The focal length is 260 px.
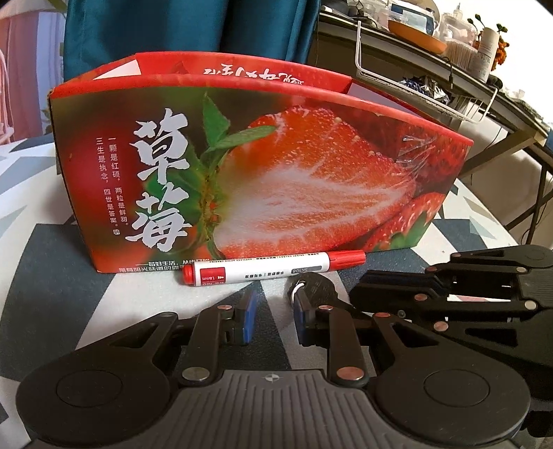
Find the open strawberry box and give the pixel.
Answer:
(242, 166)

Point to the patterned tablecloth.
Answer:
(39, 250)

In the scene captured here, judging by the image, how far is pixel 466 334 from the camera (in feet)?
0.261

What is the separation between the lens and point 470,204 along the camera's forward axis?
1.301ft

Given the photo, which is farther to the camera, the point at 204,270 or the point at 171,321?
the point at 204,270

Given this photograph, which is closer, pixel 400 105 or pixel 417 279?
pixel 417 279

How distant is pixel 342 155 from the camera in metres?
0.148

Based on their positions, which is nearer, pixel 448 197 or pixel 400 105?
pixel 400 105

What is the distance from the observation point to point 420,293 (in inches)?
4.76

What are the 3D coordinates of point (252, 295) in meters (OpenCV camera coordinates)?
(-0.012, 0.037, 0.133)

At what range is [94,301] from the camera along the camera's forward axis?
136 mm

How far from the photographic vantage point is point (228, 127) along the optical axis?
0.389 feet

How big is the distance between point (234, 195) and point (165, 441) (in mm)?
126

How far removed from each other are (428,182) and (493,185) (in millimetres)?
1225

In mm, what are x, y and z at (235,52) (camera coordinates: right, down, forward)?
(-64, -280, 356)

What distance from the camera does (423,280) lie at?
13.4 cm

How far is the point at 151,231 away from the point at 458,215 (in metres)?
0.419

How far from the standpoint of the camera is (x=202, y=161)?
126 mm

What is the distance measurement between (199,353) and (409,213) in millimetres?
202
